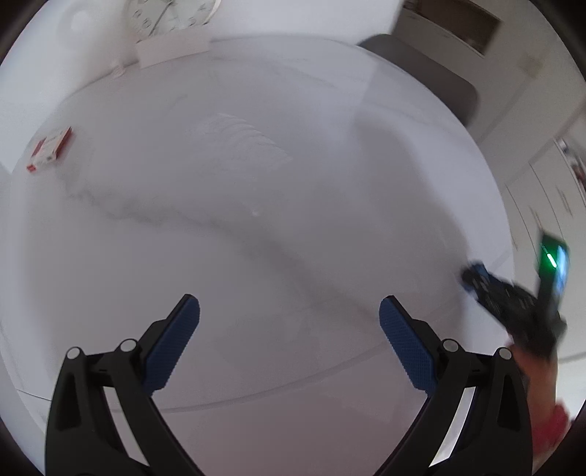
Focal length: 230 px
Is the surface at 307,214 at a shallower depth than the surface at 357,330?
no
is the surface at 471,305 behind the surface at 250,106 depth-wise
no
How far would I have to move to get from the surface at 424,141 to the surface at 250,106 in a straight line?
Around 32.3 cm.
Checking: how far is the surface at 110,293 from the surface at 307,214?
That's roughly 24.2 cm.
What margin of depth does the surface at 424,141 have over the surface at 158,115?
Approximately 5.2 cm.
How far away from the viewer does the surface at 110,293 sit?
Around 18.7 cm.
